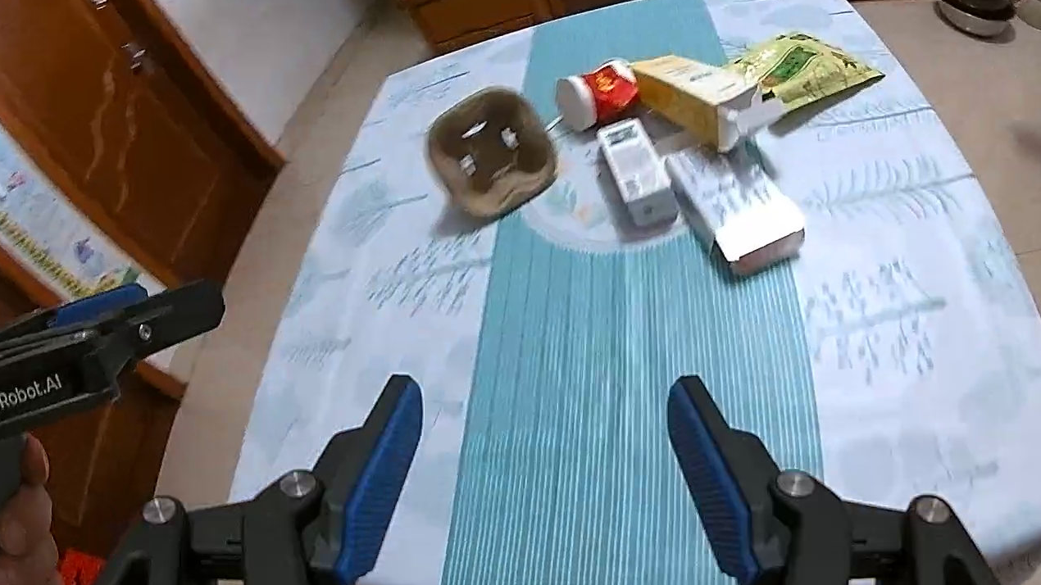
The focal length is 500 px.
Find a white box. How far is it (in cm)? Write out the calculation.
Position in the image: (634, 173)
Edge pixels: (614, 185), (664, 163)
Span in pixels = sqrt((664 - 614)^2 + (185 - 163)^2) = 55 px
Real span ≈ 4.1 cm
Distance = focal length * real span / span in pixels = 500 * 4.1 / 55 = 37.3 cm
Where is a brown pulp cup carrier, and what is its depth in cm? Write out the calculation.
Position in the image: (490, 160)
Edge pixels: (461, 100), (520, 206)
Span in pixels = sqrt((520 - 461)^2 + (206 - 100)^2) = 121 px
Real span ≈ 10.3 cm
Distance = focal length * real span / span in pixels = 500 * 10.3 / 121 = 42.6 cm
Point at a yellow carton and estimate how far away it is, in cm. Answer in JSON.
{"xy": [695, 95], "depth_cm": 35.4}
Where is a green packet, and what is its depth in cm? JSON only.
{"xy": [802, 70], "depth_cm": 38.4}
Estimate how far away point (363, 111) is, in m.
2.187
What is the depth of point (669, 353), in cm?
30.8
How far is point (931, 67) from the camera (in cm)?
117.5
